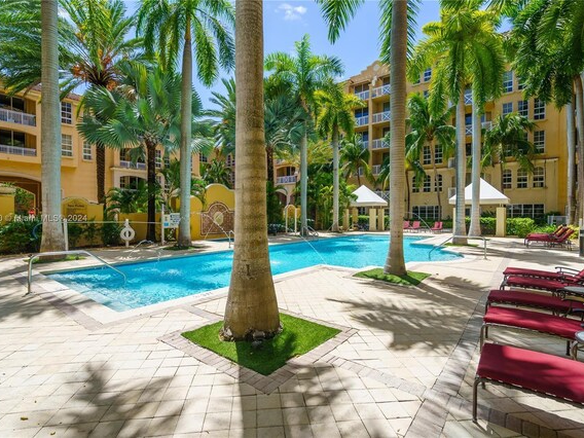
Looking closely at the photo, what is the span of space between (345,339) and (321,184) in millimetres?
24029

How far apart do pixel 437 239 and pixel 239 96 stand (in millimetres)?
18364

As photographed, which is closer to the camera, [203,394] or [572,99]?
[203,394]

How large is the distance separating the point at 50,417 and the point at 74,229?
1346 cm

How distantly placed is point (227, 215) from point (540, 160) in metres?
27.7

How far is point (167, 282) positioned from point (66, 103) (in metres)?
26.3

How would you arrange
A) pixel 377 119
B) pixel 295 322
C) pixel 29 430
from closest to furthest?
1. pixel 29 430
2. pixel 295 322
3. pixel 377 119

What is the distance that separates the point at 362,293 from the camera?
7054 mm

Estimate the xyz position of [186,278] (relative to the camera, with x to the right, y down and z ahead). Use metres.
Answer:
(-3.40, 1.90, 10.13)

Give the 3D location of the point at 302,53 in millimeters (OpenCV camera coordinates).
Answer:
(684, -10732, 20646)

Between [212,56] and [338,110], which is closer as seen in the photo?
[212,56]

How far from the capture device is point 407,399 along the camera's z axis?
10.1 feet

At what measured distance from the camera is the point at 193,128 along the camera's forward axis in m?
18.2

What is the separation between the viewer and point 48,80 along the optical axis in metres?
10.7

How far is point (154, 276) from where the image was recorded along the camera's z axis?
10133 mm

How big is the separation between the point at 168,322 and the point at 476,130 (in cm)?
1727

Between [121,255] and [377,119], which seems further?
[377,119]

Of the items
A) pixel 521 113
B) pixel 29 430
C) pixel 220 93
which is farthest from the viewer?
pixel 521 113

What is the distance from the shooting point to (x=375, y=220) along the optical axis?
28323 millimetres

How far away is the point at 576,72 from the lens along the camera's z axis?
43.3ft

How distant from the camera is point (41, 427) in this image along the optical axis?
2.62m

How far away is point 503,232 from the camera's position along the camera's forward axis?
22.1m

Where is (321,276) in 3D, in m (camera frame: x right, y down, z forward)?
(0.82, 1.61, 8.96)
